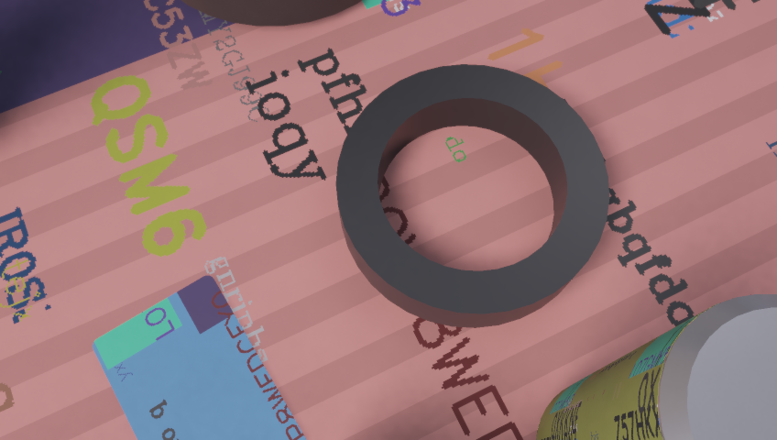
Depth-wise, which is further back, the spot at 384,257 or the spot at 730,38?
spot at 730,38
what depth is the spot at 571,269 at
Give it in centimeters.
26.2
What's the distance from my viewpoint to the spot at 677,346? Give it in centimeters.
14.4
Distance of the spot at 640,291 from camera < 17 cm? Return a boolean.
false
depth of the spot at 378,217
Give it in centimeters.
26.9
